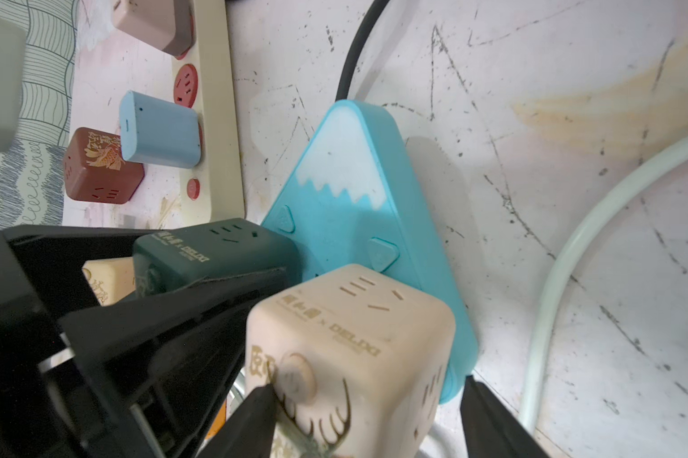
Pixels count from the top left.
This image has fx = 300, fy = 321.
- Pulled directly away from the camera, would the brown cube located at (x=102, y=180) lead the way ahead of the white plug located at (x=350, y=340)?
- yes
- In a mirrored copy of this image, which would be further right, the white plug or the brown cube located at (x=102, y=180)?
- the brown cube
- Looking from the camera, where would a wedge on the brown cube located at (x=102, y=180) stop it from drifting sideways into the white plug, left or right?
- right
